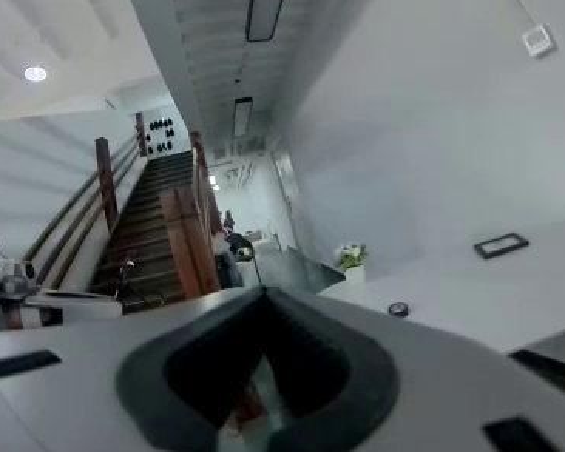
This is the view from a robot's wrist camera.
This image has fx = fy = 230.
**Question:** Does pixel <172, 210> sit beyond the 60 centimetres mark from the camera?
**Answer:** yes

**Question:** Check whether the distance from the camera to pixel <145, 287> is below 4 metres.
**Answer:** yes

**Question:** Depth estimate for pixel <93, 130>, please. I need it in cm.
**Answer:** Pixel <93, 130> sits 257.2 centimetres from the camera.

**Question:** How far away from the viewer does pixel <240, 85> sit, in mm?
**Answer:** Measured from the camera, pixel <240, 85> is 2429 millimetres away.

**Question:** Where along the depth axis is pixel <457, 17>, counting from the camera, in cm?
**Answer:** Pixel <457, 17> is at a depth of 59.6 centimetres.

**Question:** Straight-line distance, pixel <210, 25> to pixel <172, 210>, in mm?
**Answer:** Pixel <210, 25> and pixel <172, 210> sit about 1557 millimetres from each other.

